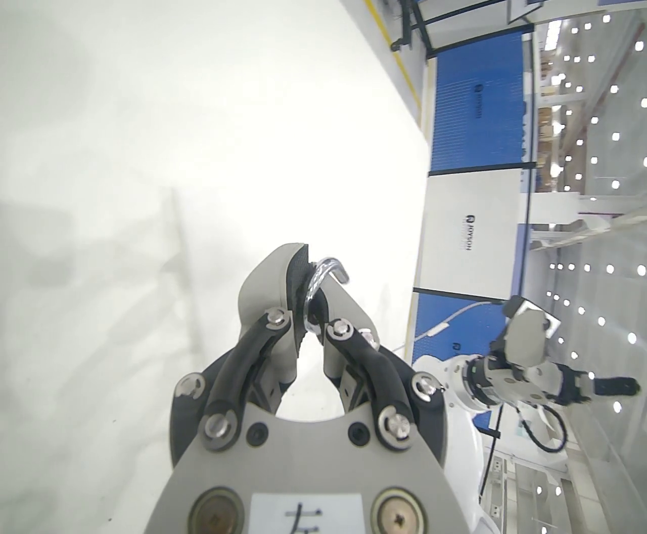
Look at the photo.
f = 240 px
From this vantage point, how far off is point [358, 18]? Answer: 148.6 centimeters
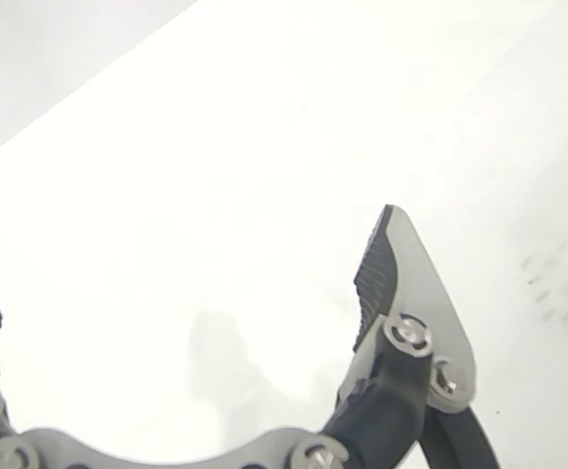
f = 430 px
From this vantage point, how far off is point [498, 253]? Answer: 26.1 centimeters
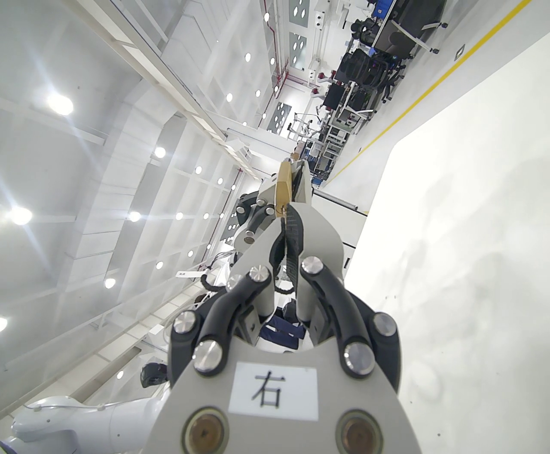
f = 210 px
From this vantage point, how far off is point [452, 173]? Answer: 28.0 centimeters
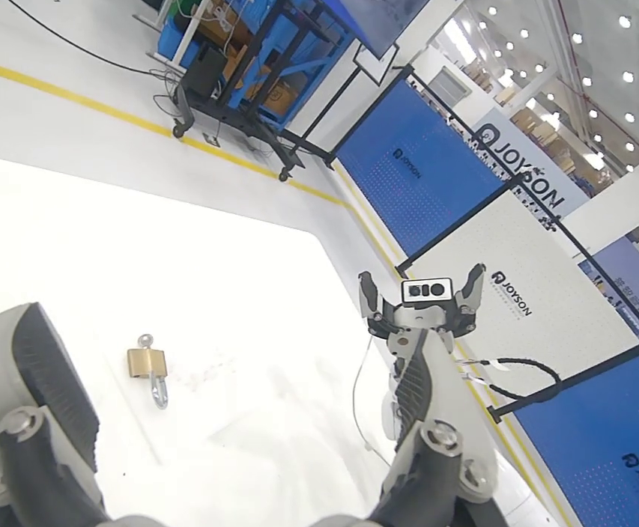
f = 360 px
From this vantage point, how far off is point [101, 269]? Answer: 42.2 centimeters
